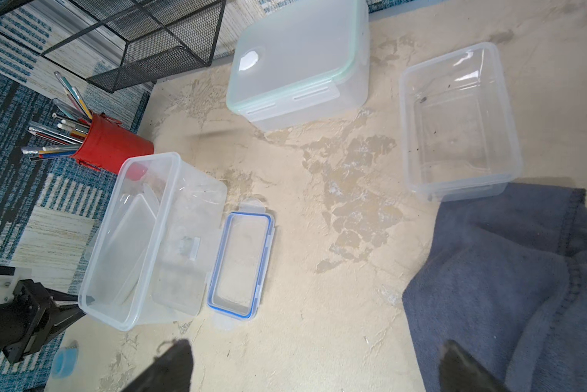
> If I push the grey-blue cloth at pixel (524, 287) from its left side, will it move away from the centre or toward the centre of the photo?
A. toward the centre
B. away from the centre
B
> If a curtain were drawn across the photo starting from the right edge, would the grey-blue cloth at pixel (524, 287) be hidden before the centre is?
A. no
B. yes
B
